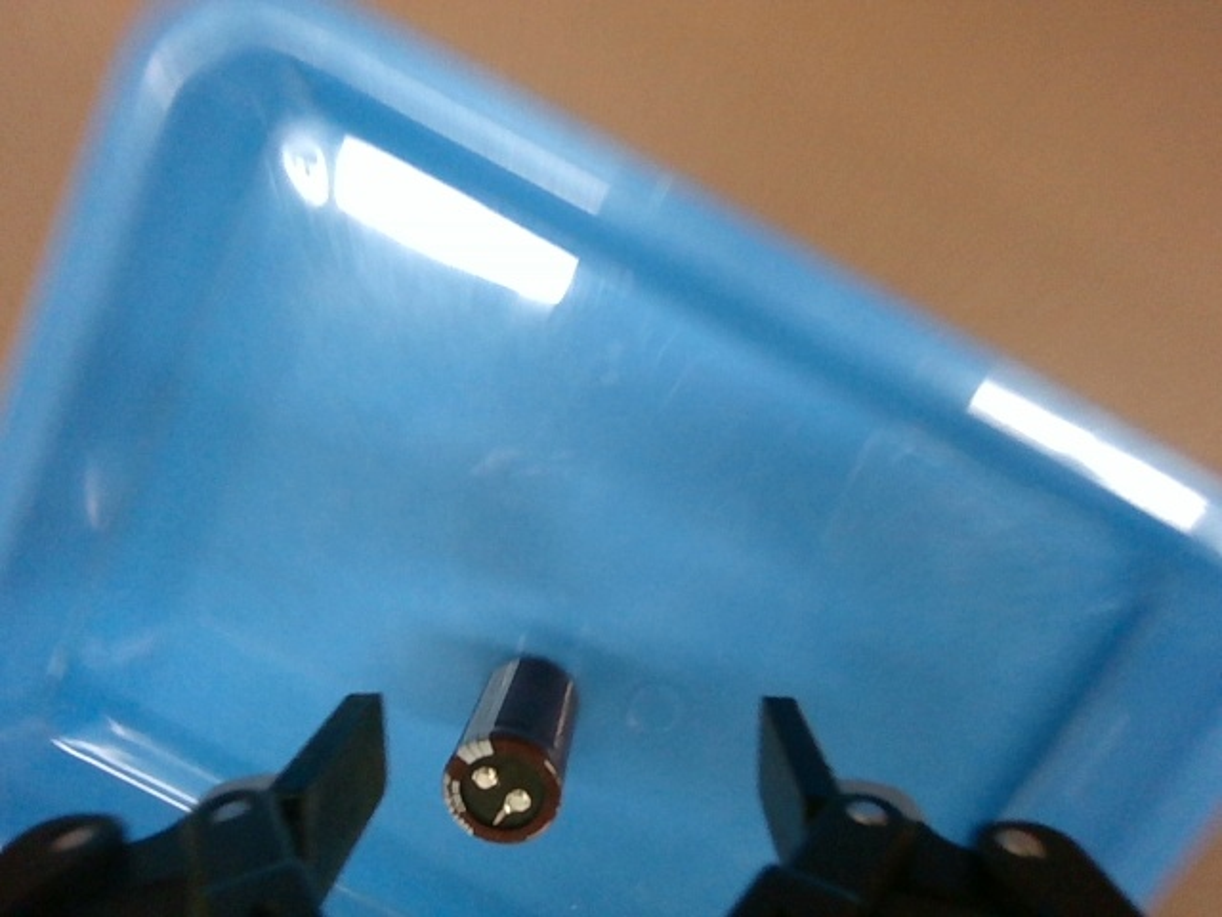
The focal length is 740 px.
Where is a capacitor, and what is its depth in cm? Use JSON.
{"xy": [512, 747], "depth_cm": 17.5}
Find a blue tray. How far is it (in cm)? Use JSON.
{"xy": [231, 308], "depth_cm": 20.6}
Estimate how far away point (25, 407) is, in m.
0.190
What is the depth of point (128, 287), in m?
0.190
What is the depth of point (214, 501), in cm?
21.7
